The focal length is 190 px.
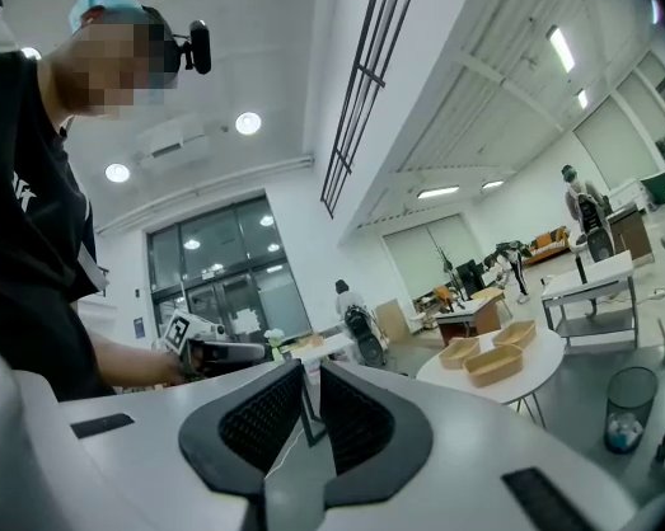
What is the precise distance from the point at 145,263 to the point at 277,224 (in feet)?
11.310

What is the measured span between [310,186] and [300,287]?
104.98 inches

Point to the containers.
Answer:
(495, 362)

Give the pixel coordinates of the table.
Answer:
(535, 374)

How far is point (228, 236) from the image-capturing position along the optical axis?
4.241m

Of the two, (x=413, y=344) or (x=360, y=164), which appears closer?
(x=360, y=164)

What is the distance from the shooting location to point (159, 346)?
285.4cm

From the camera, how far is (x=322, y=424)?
144.2 cm

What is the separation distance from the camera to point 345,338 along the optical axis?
1612 millimetres

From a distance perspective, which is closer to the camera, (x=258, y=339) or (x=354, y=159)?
(x=354, y=159)

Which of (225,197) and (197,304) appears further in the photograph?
(225,197)

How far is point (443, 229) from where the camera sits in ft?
17.895

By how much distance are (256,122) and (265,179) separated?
5.122 feet

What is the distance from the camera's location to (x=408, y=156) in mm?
2570

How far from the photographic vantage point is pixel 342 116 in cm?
260.6

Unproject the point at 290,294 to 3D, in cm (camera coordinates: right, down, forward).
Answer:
(-91.6, 63.4, 413.1)

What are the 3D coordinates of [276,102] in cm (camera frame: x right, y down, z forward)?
(-110.1, -354.4, 331.5)

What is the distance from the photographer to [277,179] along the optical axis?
15.256 ft

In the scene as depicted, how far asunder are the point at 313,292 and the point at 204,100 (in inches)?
178.71
